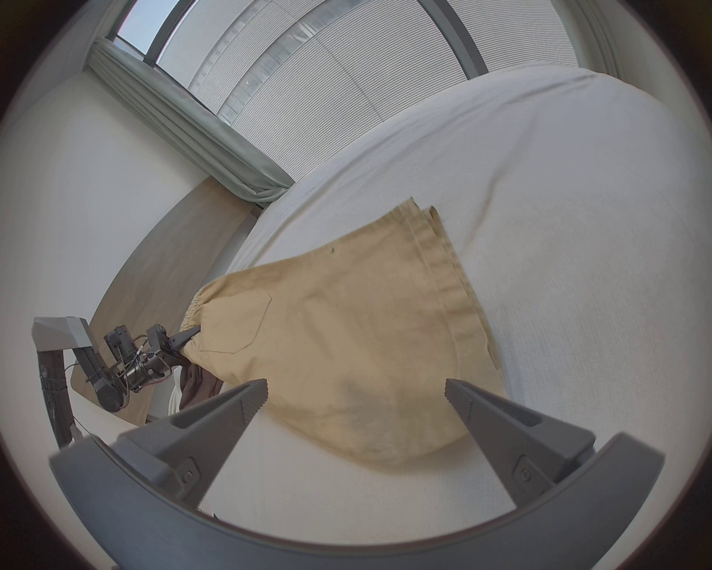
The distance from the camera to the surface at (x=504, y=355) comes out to 10.4 centimetres.
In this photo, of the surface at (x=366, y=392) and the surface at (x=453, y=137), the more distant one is the surface at (x=453, y=137).
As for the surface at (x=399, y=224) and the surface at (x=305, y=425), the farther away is the surface at (x=399, y=224).
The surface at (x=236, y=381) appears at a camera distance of 20.8 centimetres.
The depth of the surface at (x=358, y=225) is 31.3 centimetres.
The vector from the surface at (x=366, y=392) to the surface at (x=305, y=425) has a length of 7.4 centimetres.
